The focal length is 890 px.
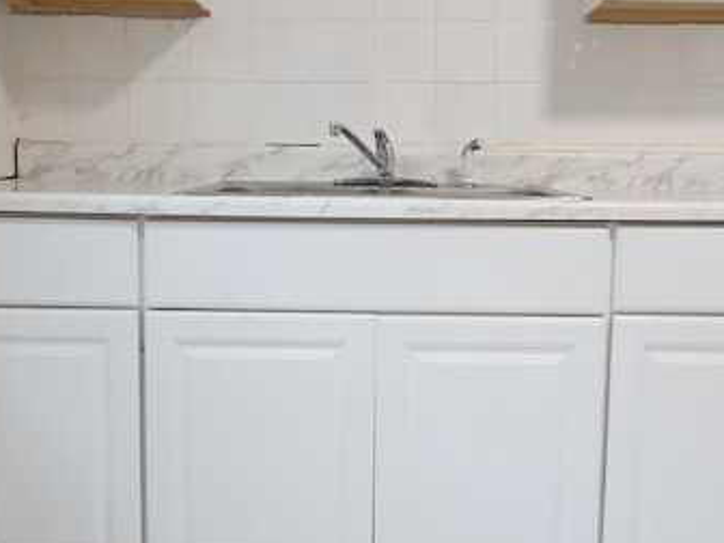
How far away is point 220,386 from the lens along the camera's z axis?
1.64 m

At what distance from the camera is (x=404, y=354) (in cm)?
162

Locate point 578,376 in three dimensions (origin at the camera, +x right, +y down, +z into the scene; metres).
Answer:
(0.40, 0.19, 1.61)

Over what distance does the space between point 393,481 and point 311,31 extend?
1085mm

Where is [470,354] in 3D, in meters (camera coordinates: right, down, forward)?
(0.20, 0.15, 1.61)

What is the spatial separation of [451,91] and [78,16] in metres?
0.90

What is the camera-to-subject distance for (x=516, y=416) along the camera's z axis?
1.62m

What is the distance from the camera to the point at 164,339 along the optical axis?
5.36 ft

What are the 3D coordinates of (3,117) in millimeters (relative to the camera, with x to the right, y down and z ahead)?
(-820, -355, 2080)

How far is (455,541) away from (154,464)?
575 millimetres

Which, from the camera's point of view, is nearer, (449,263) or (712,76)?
(449,263)

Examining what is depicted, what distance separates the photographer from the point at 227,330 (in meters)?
1.63

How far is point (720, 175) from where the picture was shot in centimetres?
207

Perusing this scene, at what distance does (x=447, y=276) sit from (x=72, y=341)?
0.69 meters

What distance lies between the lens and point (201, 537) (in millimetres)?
1688

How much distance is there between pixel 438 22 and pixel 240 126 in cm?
54

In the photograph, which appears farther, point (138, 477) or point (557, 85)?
point (557, 85)

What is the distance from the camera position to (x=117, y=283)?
1.63 meters

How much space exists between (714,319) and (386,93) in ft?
3.11

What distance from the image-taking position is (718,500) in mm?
1628

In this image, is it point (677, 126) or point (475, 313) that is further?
point (677, 126)
